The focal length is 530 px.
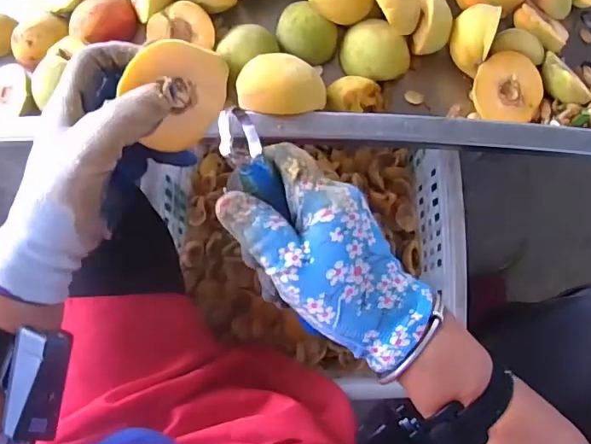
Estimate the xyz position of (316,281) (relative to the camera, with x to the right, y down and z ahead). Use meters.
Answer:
(0.012, 0.030, 0.270)

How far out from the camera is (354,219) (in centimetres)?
27.9

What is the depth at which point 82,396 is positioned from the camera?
1.363 feet

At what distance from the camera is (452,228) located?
0.56m

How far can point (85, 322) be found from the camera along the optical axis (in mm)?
417

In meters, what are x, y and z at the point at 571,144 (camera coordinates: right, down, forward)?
(0.233, -0.060, 0.387)

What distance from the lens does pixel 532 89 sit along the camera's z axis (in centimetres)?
40.5

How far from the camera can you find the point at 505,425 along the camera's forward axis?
0.28m

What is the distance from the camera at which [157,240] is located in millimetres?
495

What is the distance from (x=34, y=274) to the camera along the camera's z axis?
0.930 feet

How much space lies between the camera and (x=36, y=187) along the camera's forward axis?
274mm
